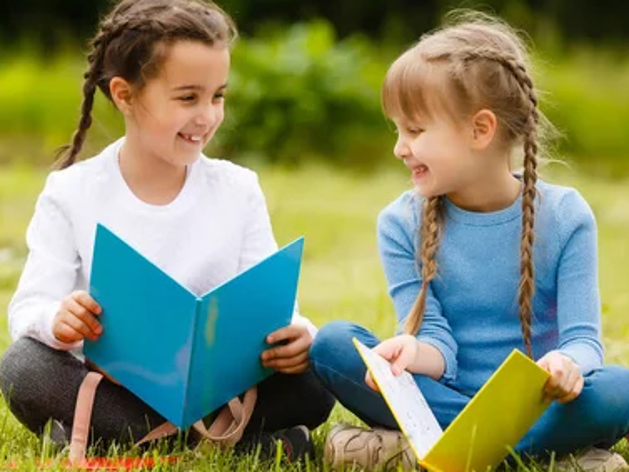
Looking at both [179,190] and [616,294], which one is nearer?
[179,190]

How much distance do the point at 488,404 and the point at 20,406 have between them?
4.12 feet

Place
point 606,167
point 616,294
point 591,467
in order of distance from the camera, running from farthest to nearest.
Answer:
point 606,167 → point 616,294 → point 591,467

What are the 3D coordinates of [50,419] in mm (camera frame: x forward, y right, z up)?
(4925, -508, -354)

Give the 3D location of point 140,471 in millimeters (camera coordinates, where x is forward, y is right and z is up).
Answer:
(4465, -303, -411)

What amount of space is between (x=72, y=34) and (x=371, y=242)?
21892 millimetres

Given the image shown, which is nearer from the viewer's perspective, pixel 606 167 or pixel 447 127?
pixel 447 127

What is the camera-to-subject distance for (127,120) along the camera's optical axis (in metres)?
5.23

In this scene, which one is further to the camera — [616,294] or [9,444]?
[616,294]

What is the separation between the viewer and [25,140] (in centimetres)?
1921

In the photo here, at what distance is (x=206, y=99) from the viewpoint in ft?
16.6

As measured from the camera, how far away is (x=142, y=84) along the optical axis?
5109mm

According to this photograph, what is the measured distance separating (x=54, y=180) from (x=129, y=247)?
2.73 ft

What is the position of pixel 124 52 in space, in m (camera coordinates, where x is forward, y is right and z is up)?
(5.16, -0.38, 0.37)

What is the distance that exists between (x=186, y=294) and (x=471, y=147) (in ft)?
2.52

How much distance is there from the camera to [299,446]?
494cm

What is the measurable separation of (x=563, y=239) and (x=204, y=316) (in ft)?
2.84

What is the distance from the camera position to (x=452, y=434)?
4103mm

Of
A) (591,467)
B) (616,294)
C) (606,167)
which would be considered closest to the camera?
(591,467)

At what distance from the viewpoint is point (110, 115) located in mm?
17003

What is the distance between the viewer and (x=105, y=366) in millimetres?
4714

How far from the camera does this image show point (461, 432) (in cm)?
411

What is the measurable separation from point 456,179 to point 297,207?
8.19 meters
